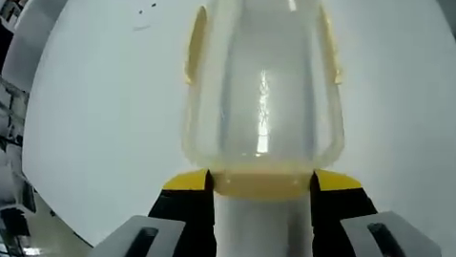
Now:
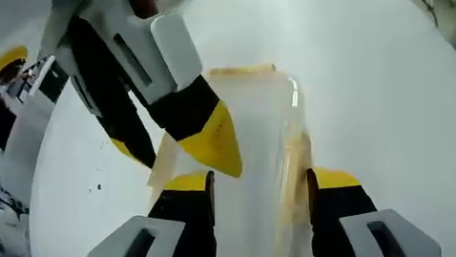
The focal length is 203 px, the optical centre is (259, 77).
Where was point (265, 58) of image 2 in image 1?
out of view
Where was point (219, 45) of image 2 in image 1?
out of view
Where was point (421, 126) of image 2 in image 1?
out of view
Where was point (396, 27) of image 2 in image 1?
out of view
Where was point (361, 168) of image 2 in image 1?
out of view
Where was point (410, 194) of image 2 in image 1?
[380, 2]
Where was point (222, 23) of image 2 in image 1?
out of view
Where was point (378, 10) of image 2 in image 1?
out of view
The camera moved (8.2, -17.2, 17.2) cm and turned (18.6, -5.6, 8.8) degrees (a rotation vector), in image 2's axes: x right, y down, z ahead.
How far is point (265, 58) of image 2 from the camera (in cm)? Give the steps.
In image 1: out of view, so can't triangulate
Depth by eye: about 28.7 cm
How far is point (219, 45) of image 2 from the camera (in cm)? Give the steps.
In image 1: out of view, so can't triangulate
Depth by eye: about 34.0 cm
